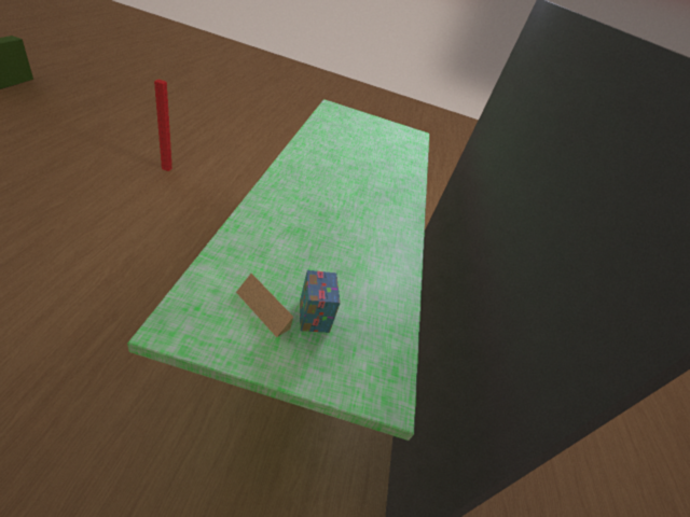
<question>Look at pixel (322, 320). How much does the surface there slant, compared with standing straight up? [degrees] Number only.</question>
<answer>0</answer>
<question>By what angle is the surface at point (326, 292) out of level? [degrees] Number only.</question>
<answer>0</answer>
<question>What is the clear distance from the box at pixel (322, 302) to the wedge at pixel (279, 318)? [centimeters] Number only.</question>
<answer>2</answer>
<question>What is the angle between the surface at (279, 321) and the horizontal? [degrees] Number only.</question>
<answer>50</answer>
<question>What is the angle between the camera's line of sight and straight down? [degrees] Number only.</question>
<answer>50</answer>
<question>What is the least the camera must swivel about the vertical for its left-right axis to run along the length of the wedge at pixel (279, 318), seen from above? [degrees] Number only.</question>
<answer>45</answer>
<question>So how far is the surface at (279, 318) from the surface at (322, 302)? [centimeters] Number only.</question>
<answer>10</answer>
